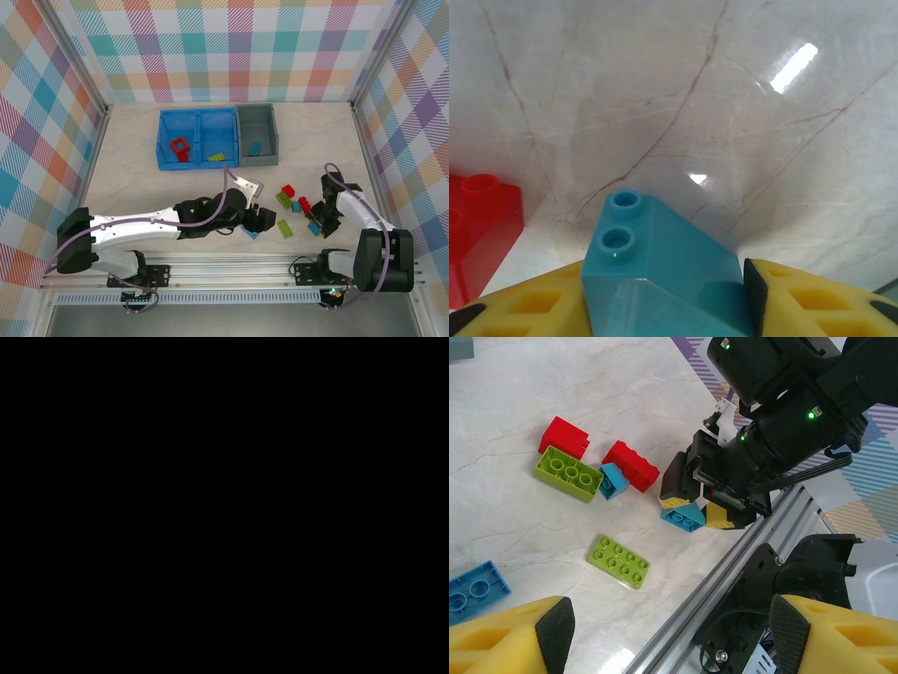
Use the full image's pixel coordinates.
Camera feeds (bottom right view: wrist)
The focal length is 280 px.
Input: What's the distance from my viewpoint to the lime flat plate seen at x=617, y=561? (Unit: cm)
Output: 28.7 centimetres
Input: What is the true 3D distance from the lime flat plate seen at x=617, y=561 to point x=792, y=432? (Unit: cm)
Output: 20.3 centimetres
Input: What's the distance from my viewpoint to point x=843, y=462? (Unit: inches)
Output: 8.4 inches
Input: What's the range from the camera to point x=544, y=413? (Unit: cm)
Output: 31.8 centimetres
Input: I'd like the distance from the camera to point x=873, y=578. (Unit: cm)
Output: 22.3 centimetres
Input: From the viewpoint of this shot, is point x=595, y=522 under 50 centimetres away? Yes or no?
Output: Yes
